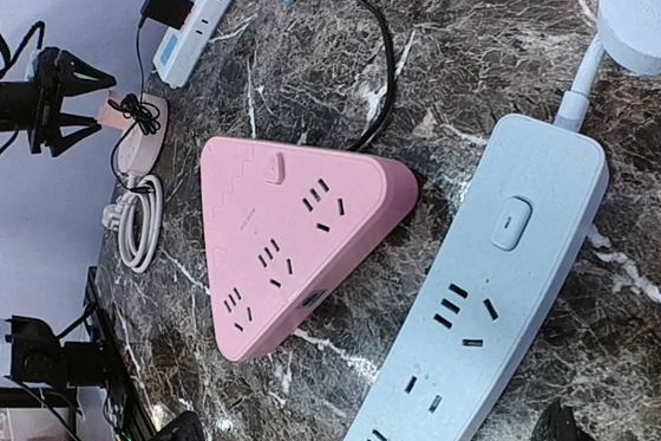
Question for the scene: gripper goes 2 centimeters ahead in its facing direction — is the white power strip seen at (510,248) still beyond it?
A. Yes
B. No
A. Yes
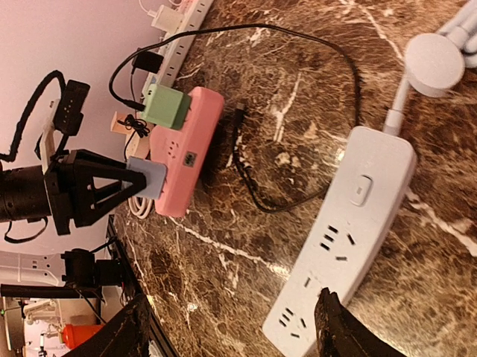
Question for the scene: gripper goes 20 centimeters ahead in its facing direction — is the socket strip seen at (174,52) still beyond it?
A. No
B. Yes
B. Yes
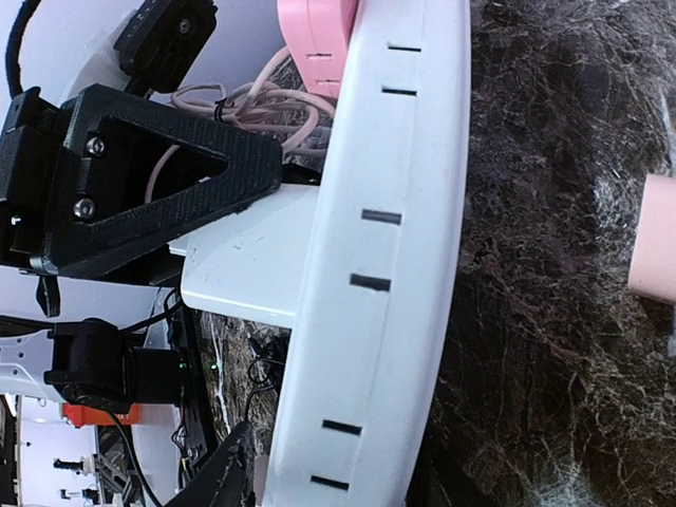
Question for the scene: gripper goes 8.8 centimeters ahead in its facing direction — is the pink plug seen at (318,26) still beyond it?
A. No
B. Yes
A. No
